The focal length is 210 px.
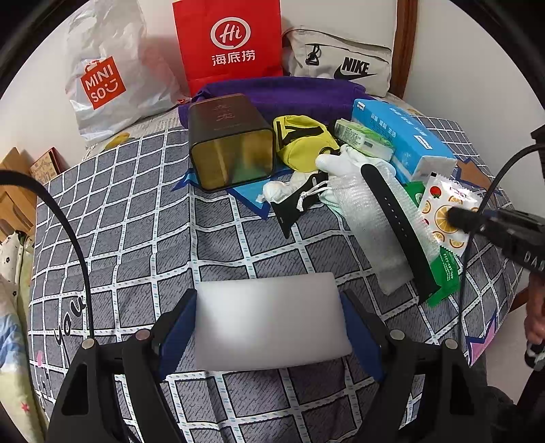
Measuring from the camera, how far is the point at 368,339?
0.236ft

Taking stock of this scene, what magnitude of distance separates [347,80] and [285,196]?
17.77 inches

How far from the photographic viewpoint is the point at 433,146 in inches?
6.83

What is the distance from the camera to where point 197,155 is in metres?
0.169

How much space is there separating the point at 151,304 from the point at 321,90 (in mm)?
513

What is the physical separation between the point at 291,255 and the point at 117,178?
0.841ft

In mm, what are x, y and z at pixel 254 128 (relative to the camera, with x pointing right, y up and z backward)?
(-12, 97, -168)

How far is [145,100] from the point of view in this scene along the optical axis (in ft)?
1.000

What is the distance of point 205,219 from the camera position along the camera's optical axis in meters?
0.185

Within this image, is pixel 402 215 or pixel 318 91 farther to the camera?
pixel 318 91

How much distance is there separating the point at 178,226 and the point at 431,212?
0.233 m

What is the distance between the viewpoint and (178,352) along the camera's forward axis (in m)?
0.075

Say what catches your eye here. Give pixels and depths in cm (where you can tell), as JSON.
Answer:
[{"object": "black strap", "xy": [395, 225], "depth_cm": 15.4}, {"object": "white foam block", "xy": [271, 322], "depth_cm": 10.0}, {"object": "clear bubble pouch", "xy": [368, 222]}, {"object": "checked bedspread", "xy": [136, 232], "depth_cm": 17.9}, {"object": "sachet", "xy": [443, 208], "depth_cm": 13.8}, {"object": "dark tin", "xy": [232, 143], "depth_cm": 17.2}]

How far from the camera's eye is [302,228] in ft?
0.566

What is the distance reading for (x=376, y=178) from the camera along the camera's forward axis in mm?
165

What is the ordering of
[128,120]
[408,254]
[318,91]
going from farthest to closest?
[318,91]
[128,120]
[408,254]

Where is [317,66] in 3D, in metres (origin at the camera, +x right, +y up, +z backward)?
(0.116, 0.406, -0.365)

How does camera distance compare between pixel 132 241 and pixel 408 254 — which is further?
pixel 132 241
